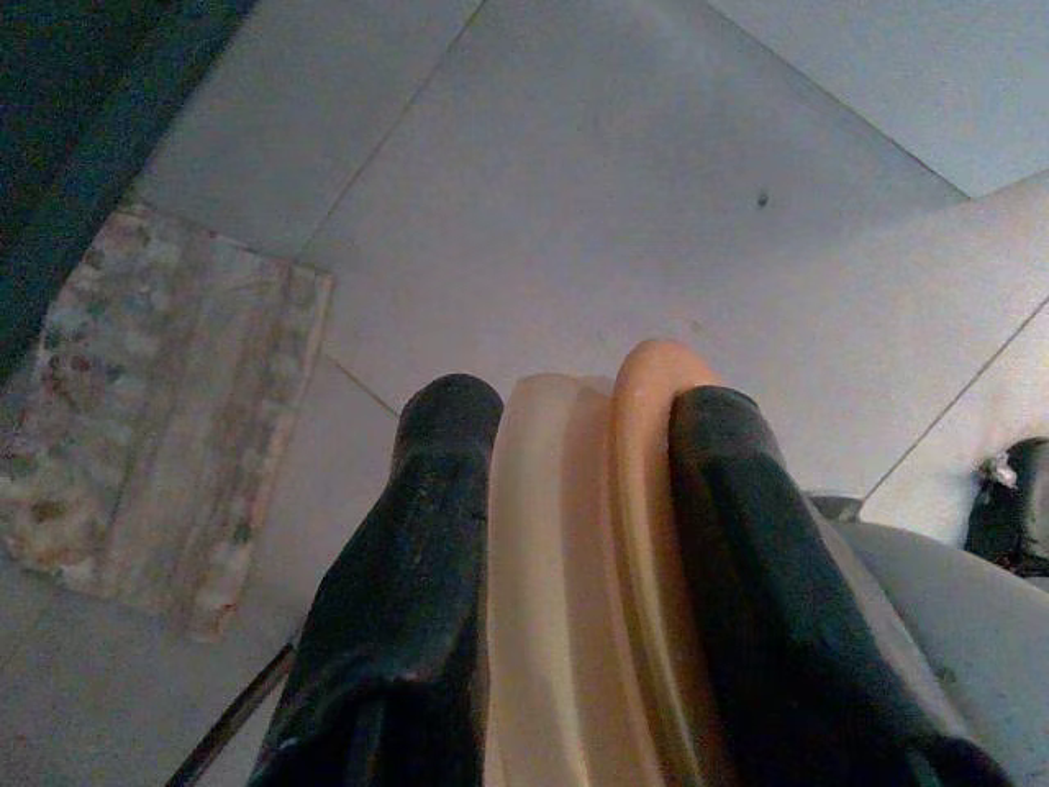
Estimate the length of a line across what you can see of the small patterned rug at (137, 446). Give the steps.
Real span ≈ 42.4 cm
Opposite edges: (84, 592), (215, 233)
Span in pixels = √((215 − 84)² + (592 − 233)²) = 382 px
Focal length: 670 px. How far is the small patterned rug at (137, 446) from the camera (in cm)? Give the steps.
Depth = focal length × real span / span in pixels = 670 × 42.4 / 382 = 74.4 cm
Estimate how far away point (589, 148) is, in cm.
64.3
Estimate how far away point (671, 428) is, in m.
0.088
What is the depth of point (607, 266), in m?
0.649
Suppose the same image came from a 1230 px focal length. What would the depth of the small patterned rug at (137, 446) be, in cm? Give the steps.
Depth = focal length × real span / span in pixels = 1230 × 42.4 / 382 = 136.5 cm
